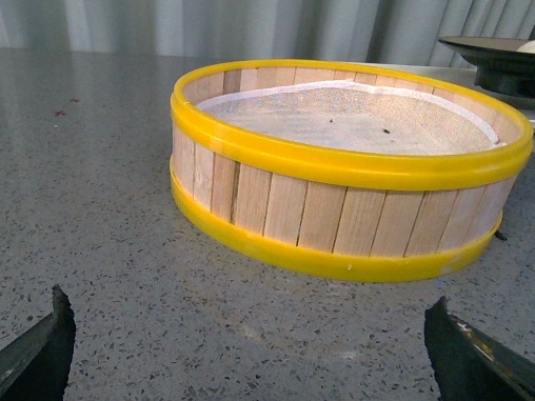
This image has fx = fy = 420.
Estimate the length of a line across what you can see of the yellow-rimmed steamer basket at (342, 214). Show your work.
Physical size ≈ 18.6 cm
Edge pixels: (172, 146), (508, 194)
Size in the image = √((508 − 172)² + (194 − 146)²) = 339 px
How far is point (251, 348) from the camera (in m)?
0.175
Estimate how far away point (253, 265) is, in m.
0.225
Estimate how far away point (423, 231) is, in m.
0.202
